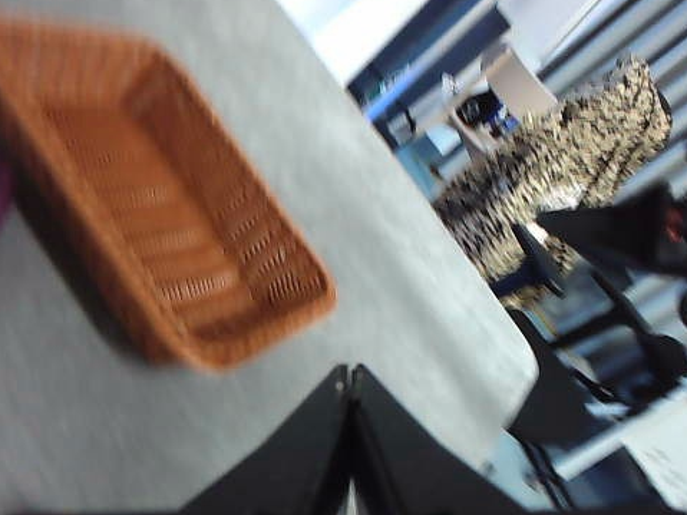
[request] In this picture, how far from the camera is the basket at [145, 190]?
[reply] Maybe 21.0 in.
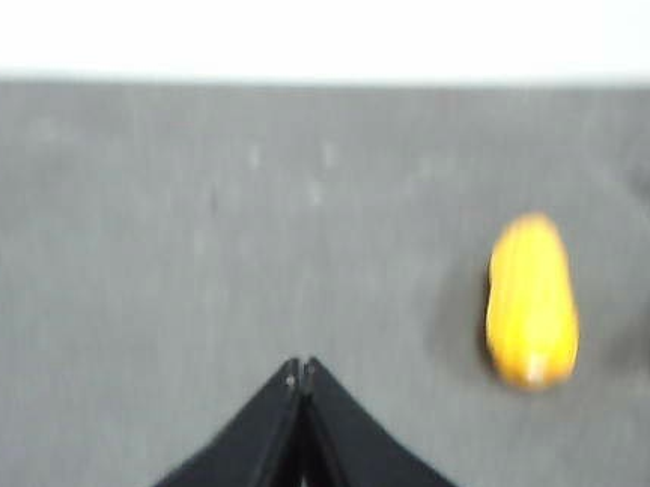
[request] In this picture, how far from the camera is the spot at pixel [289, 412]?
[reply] Maybe 4.2 in.
